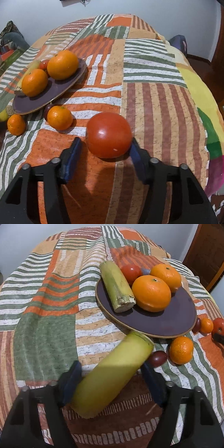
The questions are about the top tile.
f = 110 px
| the spot at <184, 67> camera range | 21.5 cm |
| 3D dist the red tomato @ <108, 135> to the cloth-covered table @ <150, 103> | 8.5 cm |
| the spot at <25, 119> depth (from camera) | 15.2 cm |
| camera depth of the red tomato @ <108, 135> | 8.9 cm |
| farther from camera (the spot at <179, 129> vs the cloth-covered table @ <150, 103>) | the cloth-covered table @ <150, 103> |
| viewer distance to the spot at <20, 84> | 17.1 cm |
| depth of the spot at <41, 119> | 15.2 cm |
